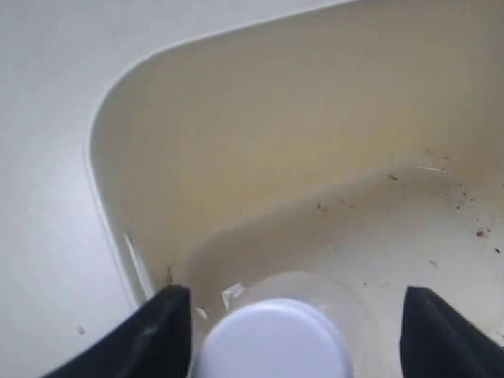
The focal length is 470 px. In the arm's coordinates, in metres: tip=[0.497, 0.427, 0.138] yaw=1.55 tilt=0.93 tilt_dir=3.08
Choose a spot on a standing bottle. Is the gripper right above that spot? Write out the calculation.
Standing bottle: pixel (273, 376)
Going straight down, the gripper lands at: (299, 318)
Error right in the picture: about -0.007 m
Error up in the picture: about -0.016 m
Picture right, in the arm's axes = (cos(yaw), sin(yaw)) = (cos(1.55), sin(1.55)) = (0.021, 1.000)
Picture up, in the arm's axes = (-sin(yaw), cos(yaw)) = (-1.000, 0.021)
Move = error right * picture right + error up * picture up = -0.007 * (0.021, 1.000) + (-0.016) * (-1.000, 0.021) = (0.016, -0.007) m
New position = tip + move = (0.497, 0.427) + (0.016, -0.007) = (0.513, 0.420) m
Length of the move = sqrt(0.016^2 + (-0.007)^2) = 0.017 m
Lined up (within 0.02 m)? 0.017 < 0.02, so yes
